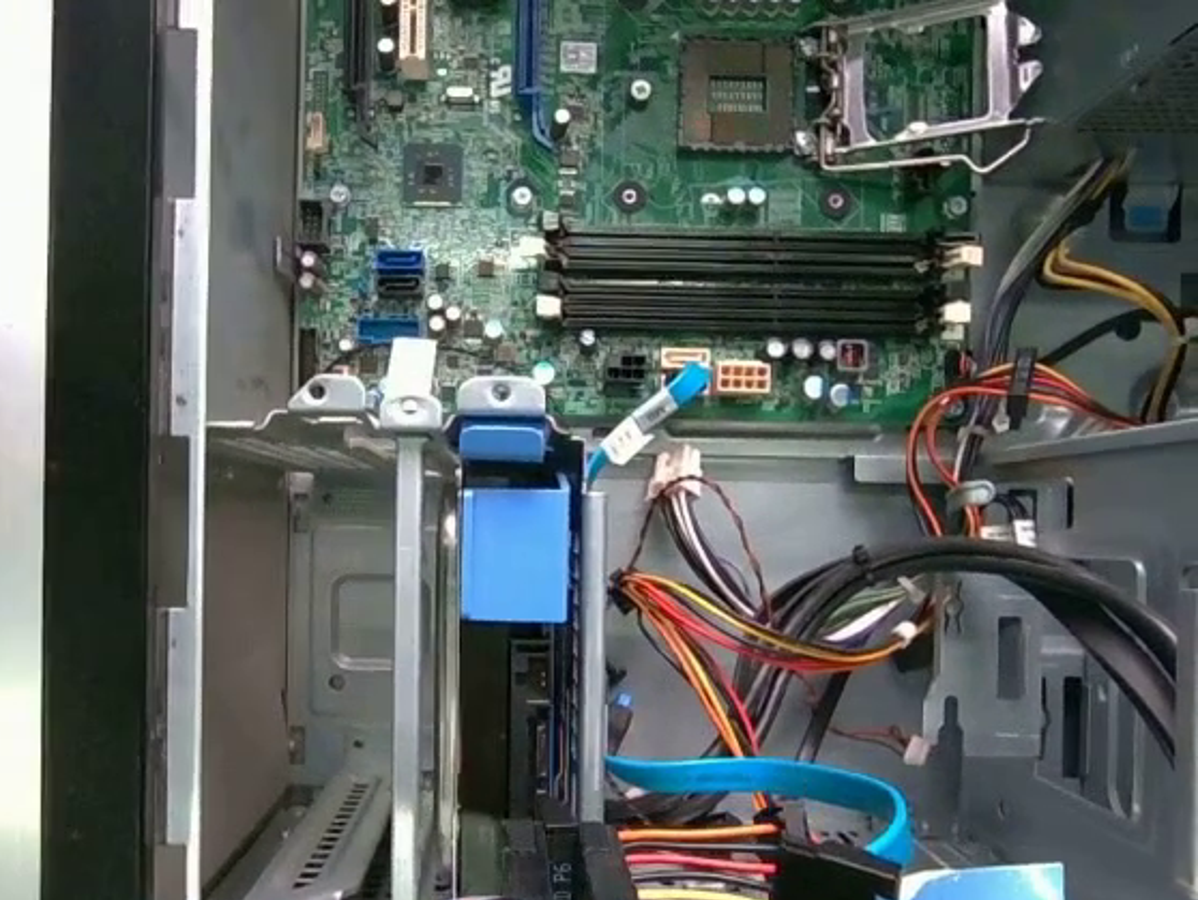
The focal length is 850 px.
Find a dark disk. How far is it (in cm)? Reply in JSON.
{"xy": [627, 194], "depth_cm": 30.8}
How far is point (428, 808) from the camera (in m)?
0.177
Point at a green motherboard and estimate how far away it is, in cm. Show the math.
Location: (604, 151)
Edges: (301, 208), (969, 213)
Size in pixels = sqrt((969 - 301)**2 + (213 - 208)**2) = 668 px
Real size ~ 24.1 cm
Distance from the camera = focal length * real size / size in pixels = 850 * 24.1 / 668 = 30.7 cm
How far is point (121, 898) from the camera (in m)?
0.152
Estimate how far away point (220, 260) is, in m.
0.239
